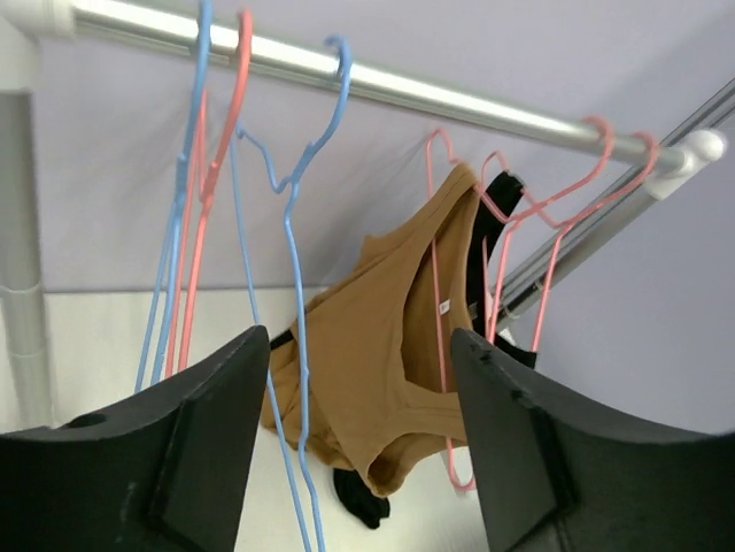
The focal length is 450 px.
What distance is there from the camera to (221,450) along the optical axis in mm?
100

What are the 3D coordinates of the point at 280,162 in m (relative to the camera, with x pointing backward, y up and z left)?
(-0.520, 0.136, 0.103)

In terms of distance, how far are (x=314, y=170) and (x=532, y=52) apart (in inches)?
11.11

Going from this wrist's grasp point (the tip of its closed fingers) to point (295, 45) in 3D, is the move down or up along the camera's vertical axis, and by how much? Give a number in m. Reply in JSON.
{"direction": "up", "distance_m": 0.120}

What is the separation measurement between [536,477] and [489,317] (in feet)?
1.318

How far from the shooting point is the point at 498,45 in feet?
1.557

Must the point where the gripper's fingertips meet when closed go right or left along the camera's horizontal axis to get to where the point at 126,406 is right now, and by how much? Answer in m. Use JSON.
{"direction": "left", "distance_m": 0.043}

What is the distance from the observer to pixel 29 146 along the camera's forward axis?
0.614 feet

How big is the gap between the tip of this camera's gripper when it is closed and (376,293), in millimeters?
403

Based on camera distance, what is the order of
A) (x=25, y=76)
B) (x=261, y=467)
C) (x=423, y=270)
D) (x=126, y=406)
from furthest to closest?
(x=261, y=467), (x=423, y=270), (x=25, y=76), (x=126, y=406)

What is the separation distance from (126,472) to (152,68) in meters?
0.412

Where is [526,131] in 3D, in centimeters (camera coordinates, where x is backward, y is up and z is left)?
(-28.4, 9.5, -10.1)

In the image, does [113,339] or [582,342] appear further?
[582,342]

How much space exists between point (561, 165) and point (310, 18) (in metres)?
0.480

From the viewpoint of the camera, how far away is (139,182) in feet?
1.576

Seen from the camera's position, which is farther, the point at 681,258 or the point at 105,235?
the point at 681,258

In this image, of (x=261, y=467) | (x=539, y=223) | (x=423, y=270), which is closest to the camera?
(x=423, y=270)

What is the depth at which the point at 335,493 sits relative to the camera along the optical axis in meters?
0.600

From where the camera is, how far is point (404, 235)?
0.532 m

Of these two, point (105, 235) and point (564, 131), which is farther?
point (105, 235)

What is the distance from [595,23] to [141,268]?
24.87 inches

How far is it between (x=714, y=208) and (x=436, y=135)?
48.4 cm

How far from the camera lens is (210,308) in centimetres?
67.7

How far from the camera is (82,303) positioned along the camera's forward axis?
59.8 centimetres

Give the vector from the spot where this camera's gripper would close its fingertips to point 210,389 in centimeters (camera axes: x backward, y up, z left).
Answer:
(5.7, -0.3, 3.1)

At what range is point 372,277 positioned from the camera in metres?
0.567

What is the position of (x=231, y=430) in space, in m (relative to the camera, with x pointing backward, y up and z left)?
(-0.108, -0.036, 0.033)
